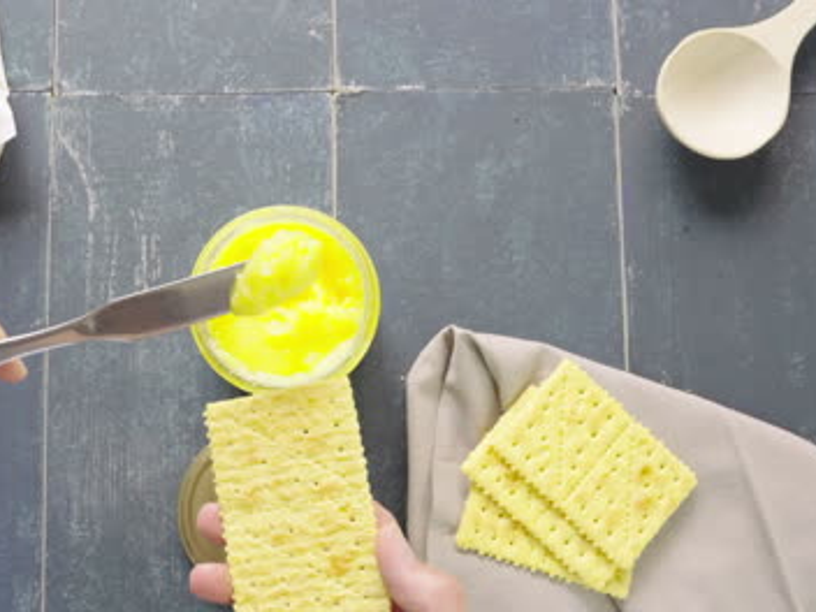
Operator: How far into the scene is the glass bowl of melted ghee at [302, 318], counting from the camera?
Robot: 67.9 cm.
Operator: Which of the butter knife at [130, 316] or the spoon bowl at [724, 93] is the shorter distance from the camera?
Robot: The butter knife.
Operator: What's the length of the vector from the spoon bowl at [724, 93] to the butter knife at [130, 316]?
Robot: 30.5 cm.
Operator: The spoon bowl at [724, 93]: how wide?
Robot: 6.0 cm.
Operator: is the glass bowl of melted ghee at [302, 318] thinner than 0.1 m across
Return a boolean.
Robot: True
